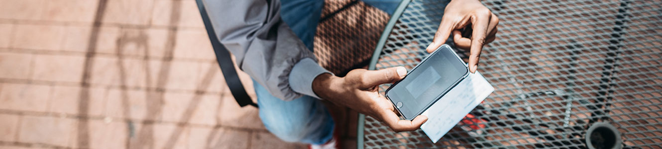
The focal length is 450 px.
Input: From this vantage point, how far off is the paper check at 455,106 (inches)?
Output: about 30.7 in
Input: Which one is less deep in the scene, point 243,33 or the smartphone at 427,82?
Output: the smartphone at 427,82
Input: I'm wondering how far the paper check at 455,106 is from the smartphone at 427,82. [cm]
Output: about 6.9 cm
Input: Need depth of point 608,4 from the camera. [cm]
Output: about 87.0 cm
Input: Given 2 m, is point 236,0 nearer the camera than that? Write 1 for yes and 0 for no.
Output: 1
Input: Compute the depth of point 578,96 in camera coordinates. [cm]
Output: about 82.9 cm
